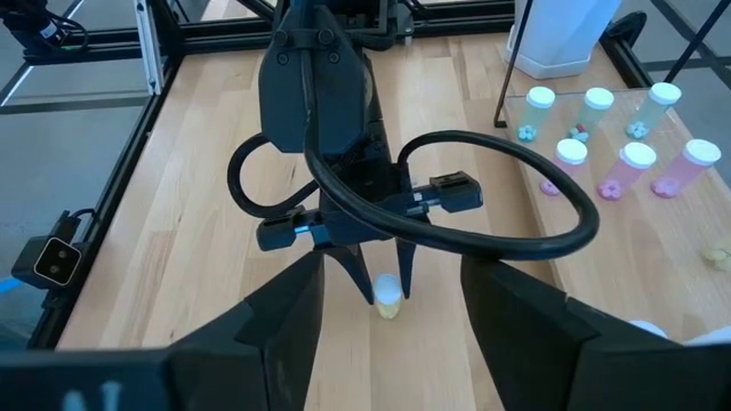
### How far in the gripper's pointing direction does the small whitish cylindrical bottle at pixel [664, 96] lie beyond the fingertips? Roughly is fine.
Around 29 cm.

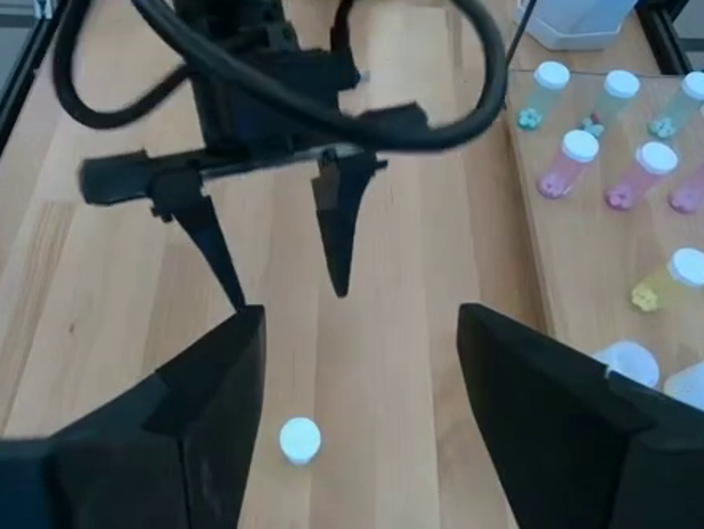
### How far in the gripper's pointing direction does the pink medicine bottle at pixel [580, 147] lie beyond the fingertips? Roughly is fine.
Around 30 cm.

